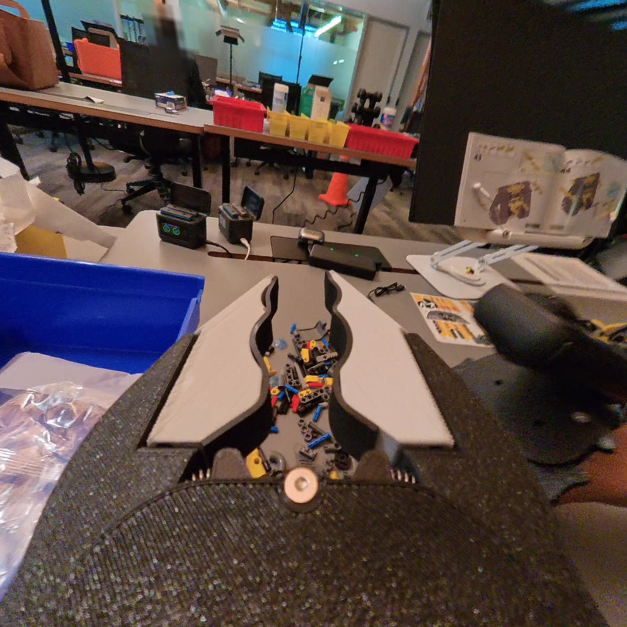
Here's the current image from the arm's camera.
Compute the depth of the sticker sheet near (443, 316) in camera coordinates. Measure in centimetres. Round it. approximately 49 cm
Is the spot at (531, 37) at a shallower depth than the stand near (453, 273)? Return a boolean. true
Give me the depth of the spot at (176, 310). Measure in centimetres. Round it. approximately 28 cm
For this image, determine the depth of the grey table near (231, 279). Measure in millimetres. approximately 452 mm
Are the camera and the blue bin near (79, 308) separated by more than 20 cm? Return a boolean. true
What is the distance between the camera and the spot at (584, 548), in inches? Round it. approximately 10 in
